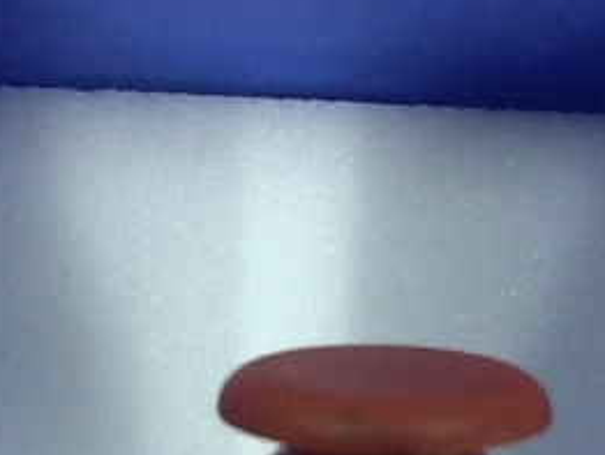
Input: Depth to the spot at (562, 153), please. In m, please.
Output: Estimated at 0.233 metres.
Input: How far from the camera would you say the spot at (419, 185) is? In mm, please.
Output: The spot at (419, 185) sits about 232 millimetres away.
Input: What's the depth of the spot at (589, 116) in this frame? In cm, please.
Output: The depth is 23.4 centimetres.
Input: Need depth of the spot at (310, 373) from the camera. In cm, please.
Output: About 13.4 centimetres from the camera.
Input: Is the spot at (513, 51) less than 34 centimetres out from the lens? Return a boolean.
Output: True
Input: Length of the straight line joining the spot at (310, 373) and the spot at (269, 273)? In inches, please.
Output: About 3.8 inches.
